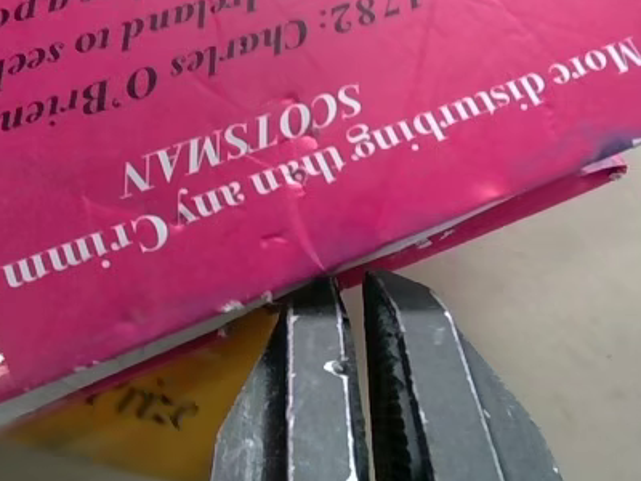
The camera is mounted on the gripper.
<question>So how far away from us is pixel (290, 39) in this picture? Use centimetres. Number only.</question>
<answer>10</answer>
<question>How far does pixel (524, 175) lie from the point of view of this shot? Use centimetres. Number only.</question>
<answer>10</answer>
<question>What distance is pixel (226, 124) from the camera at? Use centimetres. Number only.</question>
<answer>10</answer>
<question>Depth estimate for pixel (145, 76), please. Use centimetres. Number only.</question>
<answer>10</answer>
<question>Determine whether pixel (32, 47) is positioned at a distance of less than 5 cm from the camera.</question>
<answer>no</answer>
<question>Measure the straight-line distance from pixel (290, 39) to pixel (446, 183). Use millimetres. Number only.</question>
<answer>34</answer>
